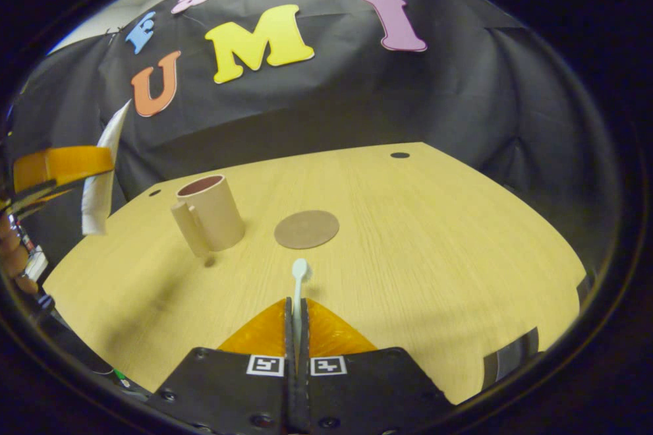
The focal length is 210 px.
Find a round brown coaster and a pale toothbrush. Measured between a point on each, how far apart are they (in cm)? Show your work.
Round brown coaster: pixel (306, 229), depth: about 29.4 cm
Pale toothbrush: pixel (298, 276), depth: about 15.5 cm
Offset in the image plane: about 2.7 cm
Depth offset = 29.4 - 15.5 = 13.9 cm
Straight-line distance = sqrt(offset in the image plane^2 + depth offset^2) = sqrt(2.7^2 + 13.9^2) = 14.2 cm
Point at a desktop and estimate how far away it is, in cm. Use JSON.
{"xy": [437, 240], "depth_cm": 21.4}
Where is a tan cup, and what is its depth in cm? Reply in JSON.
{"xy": [210, 214], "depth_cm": 25.4}
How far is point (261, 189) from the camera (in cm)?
47.1
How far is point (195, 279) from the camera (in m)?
0.23
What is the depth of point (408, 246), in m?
0.22
